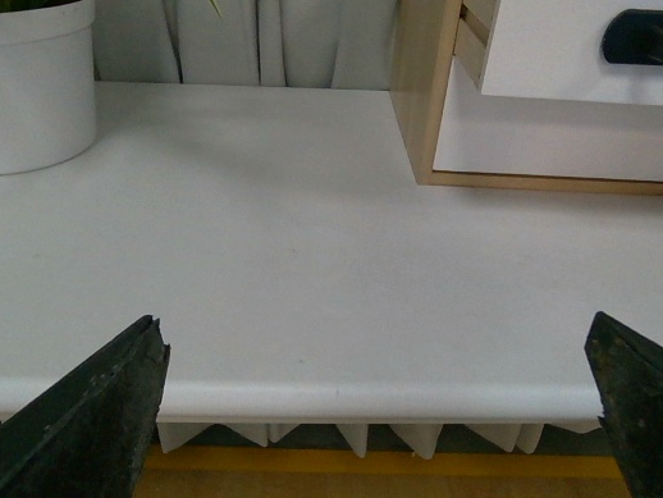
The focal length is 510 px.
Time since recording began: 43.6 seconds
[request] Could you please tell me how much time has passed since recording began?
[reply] 43.6 seconds have passed since recording began.
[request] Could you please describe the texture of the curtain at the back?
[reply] The curtain hangs in soft vertical folds.
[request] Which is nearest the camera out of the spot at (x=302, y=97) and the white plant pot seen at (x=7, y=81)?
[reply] The white plant pot seen at (x=7, y=81) is nearer.
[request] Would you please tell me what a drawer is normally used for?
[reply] Storing small items.
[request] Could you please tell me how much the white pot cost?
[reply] Can't tell from the photo.
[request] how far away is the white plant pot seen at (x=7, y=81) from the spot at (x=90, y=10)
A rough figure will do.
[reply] My estimate is 9 cm.
